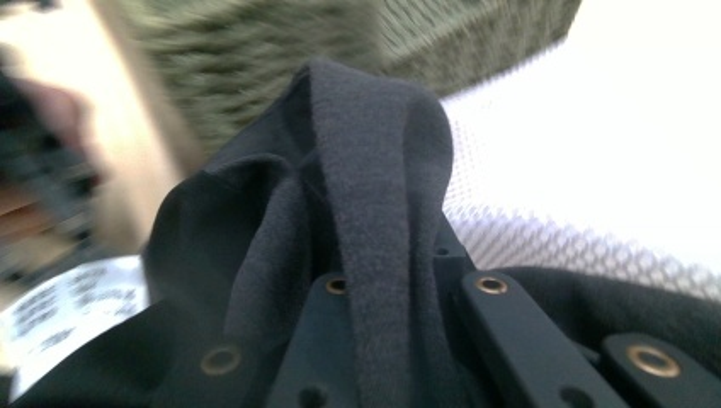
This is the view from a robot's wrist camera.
1. Need to know the nearer one: pixel (584, 162) or pixel (210, 29).
pixel (210, 29)
2. I need to know: is pixel (497, 306) nearer the camera than pixel (519, 228) is? Reply YES or NO.
YES
3. Taking depth into account, what's the distance between pixel (584, 162) and pixel (210, 29) (centimeters)? No need to be exact. Leave out the unit.
20
4. How far from pixel (509, 148) is pixel (563, 140) (centimeters)? No need to be exact. Leave out the unit.
3
5. How far away from the viewer does pixel (563, 140) sit (centimeters)? No need to be exact. Leave out the unit.
22
6. From pixel (519, 228), how far is pixel (497, 306) (centimeters)? No need to be exact. Leave out the unit.
13
7. Camera distance of pixel (509, 148) (centimeters)? No need to be exact. Leave out the unit.
22
